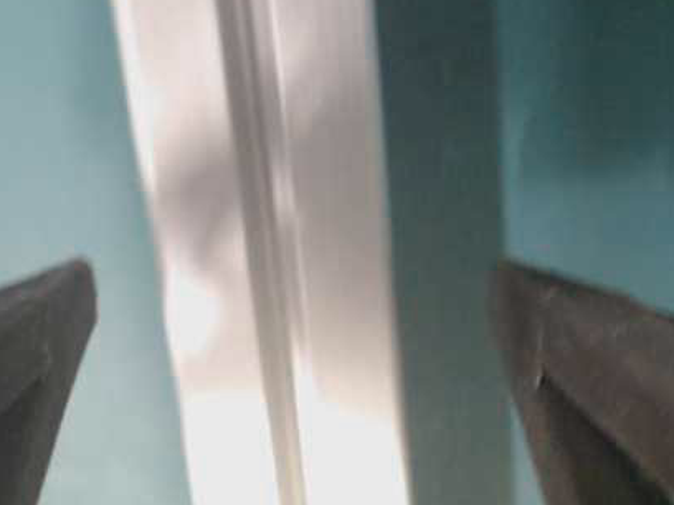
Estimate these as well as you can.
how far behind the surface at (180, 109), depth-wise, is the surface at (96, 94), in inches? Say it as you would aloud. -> Two inches
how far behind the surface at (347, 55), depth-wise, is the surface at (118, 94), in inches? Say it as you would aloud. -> Two inches
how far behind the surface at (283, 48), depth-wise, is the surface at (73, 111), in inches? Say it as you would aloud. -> Two inches
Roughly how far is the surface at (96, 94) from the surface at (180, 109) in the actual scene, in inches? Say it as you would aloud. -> Two inches
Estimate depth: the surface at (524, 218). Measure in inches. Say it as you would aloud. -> Eight inches
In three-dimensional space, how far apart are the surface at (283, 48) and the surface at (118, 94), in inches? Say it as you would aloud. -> Two inches
